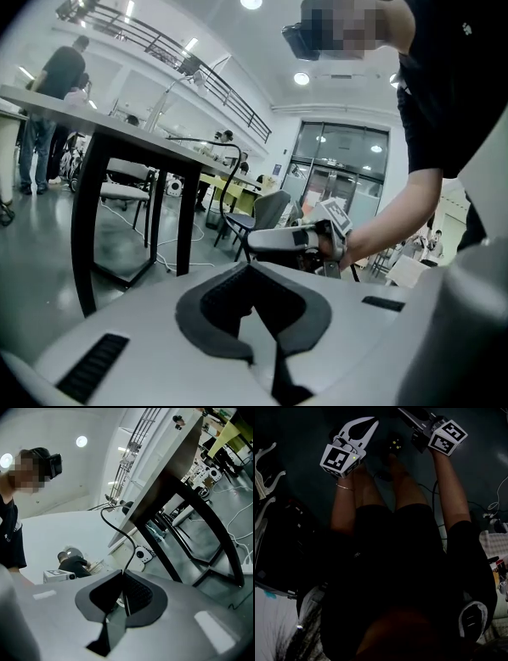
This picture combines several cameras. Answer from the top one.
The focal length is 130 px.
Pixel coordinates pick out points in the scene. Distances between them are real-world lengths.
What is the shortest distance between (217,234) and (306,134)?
17.372ft

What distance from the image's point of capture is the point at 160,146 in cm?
17.7

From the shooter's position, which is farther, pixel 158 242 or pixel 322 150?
pixel 322 150

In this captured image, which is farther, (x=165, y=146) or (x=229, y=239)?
(x=229, y=239)

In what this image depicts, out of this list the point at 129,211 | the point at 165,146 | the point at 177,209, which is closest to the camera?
the point at 165,146

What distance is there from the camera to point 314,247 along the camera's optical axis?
175 mm

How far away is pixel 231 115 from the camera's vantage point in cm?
333.4

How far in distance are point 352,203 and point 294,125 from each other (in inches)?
148.97

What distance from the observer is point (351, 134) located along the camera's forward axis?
12.497 feet

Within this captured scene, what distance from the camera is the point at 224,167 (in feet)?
1.023

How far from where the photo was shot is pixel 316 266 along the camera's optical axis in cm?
18.0

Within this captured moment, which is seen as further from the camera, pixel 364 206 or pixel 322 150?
pixel 322 150

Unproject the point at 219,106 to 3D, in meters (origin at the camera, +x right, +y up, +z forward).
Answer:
(-0.925, 2.681, 2.958)

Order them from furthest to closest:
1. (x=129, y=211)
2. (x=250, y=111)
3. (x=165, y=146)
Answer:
(x=250, y=111) → (x=129, y=211) → (x=165, y=146)

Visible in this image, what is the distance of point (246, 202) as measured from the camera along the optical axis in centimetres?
208.2

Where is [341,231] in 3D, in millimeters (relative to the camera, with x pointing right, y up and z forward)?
(137, -45, 178)

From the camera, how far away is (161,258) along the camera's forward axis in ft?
2.731

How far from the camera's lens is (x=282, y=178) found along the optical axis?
4873mm

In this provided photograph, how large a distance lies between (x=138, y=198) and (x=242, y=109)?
15.021 ft

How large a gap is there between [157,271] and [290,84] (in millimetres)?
6498

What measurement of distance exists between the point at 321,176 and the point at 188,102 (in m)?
4.712

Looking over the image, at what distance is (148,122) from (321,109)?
18.793 feet

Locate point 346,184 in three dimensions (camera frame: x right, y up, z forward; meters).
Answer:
(3.125, 0.620, 3.836)
